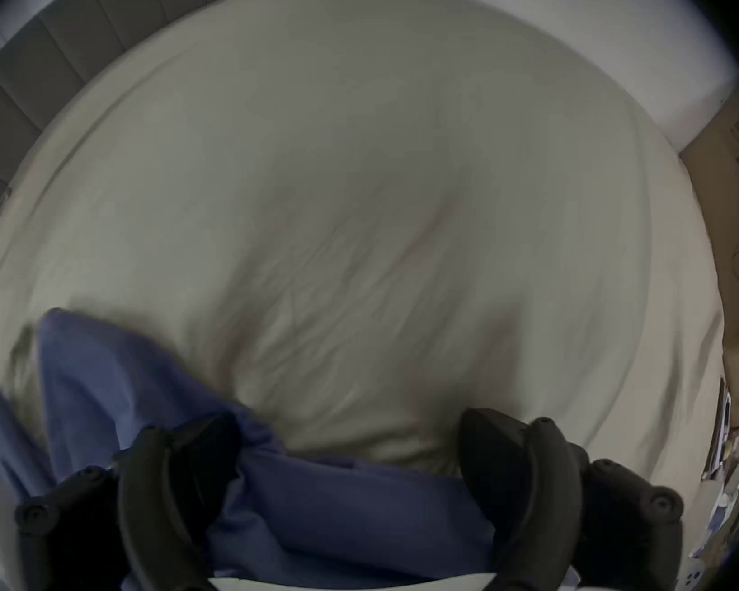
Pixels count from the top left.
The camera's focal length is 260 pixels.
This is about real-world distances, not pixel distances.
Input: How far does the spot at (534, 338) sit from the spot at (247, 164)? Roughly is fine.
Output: 13 centimeters
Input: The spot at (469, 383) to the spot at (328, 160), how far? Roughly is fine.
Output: 9 centimeters
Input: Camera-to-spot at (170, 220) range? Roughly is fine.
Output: 8 centimeters
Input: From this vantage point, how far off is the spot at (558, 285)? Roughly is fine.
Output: 8 centimeters
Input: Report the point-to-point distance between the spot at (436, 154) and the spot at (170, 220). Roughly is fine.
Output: 11 centimeters
